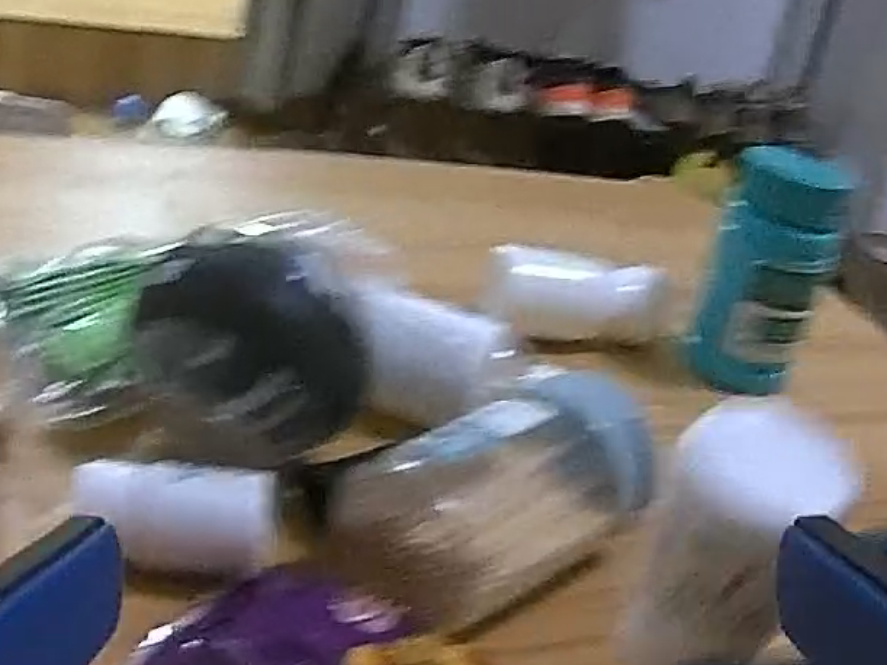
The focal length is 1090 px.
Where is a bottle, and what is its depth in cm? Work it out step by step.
Position in the image: (784, 221)
Opposite edges: (711, 256), (820, 287)
Size in the image = sqrt((820 - 711)**2 + (287 - 256)**2) = 113 px
True size ~ 4.4 cm
Depth = focal length * true size / size in the image = 1090 * 4.4 / 113 = 42.4 cm
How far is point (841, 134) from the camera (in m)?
2.276
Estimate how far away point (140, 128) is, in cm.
204.1
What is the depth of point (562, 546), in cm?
26.7
